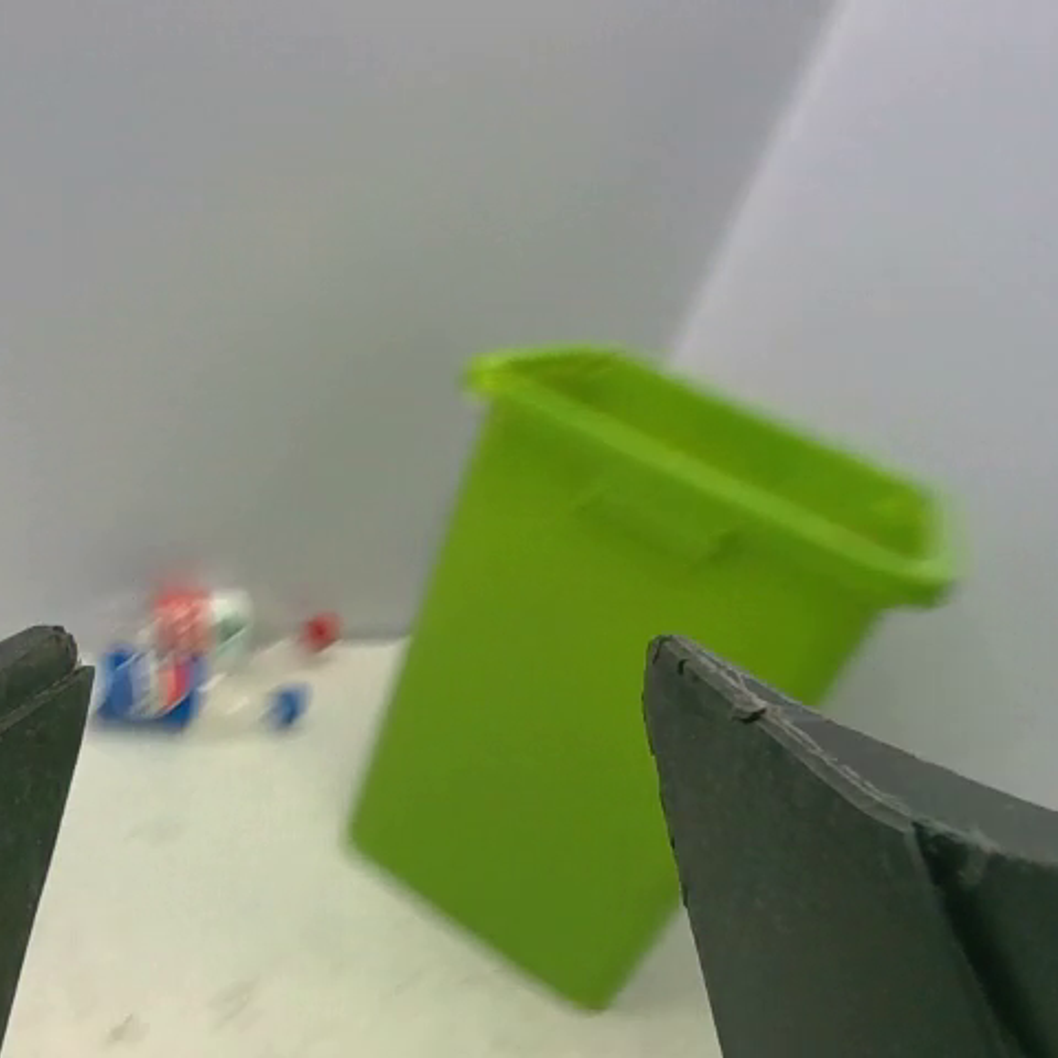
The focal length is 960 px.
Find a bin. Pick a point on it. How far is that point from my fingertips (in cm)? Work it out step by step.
Where the fingertips would meet: pixel (358, 649), depth ≈ 14.9 cm
Bin: pixel (607, 662), depth ≈ 56.8 cm
Forward = object depth − fingertip depth = 56.8 − 14.9 = 41.9 cm
Right of the fingertips ≈ 13.4 cm
Down from the fingertips ≈ 5.5 cm
Distance = √(forward² + right² + down²) = √(41.9² + 13.4² + 5.5²) = 44.3 cm
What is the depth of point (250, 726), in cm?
80.9
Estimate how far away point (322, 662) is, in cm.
93.4
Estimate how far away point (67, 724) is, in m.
0.142
